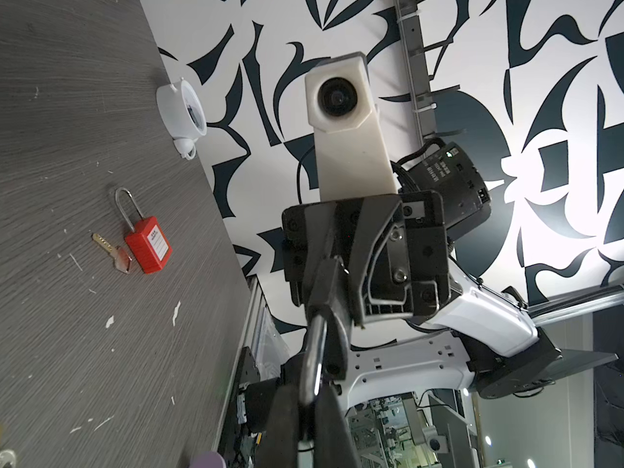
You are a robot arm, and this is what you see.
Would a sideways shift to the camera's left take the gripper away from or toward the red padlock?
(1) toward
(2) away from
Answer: (1) toward
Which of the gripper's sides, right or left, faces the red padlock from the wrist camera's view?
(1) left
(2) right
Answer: (1) left
